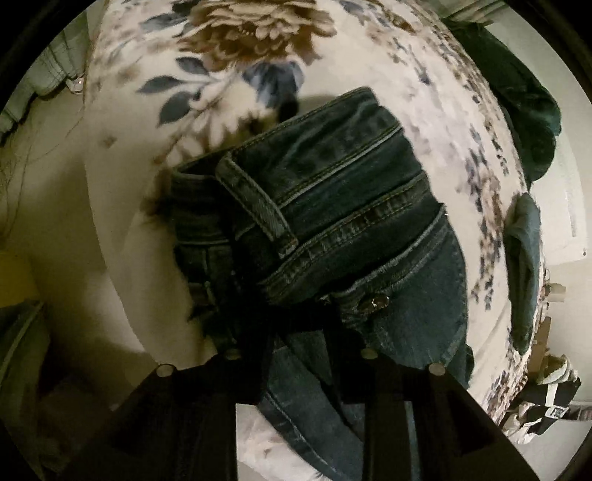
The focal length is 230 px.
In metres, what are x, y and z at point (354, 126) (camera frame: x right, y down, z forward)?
(0.034, -0.074, 0.118)

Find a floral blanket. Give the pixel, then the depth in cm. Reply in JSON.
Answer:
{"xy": [333, 67], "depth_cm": 14.6}

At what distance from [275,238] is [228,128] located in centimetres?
8.4

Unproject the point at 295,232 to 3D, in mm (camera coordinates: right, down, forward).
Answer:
(-1, -9, 111)

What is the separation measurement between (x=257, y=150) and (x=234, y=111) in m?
0.05

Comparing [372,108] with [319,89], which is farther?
[319,89]

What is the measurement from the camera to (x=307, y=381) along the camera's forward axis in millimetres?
122

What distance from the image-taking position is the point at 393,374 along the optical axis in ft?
0.21

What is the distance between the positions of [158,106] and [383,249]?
18.3cm

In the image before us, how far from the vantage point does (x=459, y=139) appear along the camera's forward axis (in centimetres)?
20.9

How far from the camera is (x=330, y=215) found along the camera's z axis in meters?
0.12

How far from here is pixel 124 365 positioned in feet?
0.35

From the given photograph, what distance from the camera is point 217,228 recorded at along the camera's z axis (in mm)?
113

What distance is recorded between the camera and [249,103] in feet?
0.43

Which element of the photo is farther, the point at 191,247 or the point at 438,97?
the point at 438,97

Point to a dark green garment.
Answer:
(525, 122)

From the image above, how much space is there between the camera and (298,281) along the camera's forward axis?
0.381 feet

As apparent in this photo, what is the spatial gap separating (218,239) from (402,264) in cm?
10.9

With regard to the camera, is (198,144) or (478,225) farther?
(478,225)
